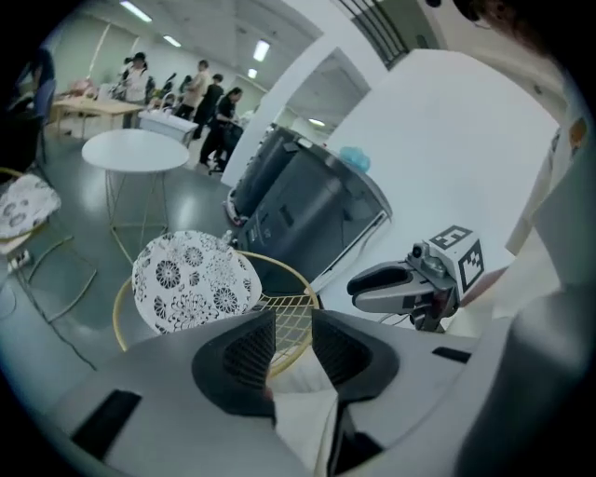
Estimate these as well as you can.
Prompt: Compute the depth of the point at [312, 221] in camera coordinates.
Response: 58.8 cm

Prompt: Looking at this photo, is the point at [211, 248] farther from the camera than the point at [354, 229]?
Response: no

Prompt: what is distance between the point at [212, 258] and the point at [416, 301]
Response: 60.4 cm

